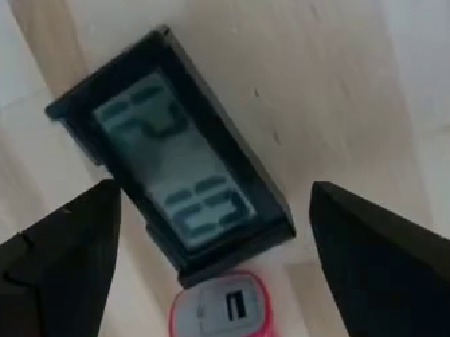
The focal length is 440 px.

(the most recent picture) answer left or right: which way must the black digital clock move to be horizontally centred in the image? right
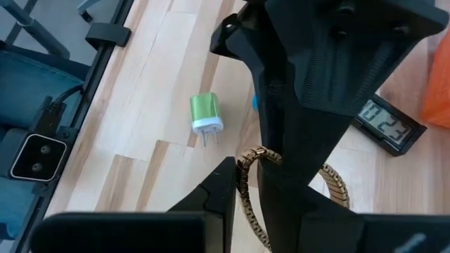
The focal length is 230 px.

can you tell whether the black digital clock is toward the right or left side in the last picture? right
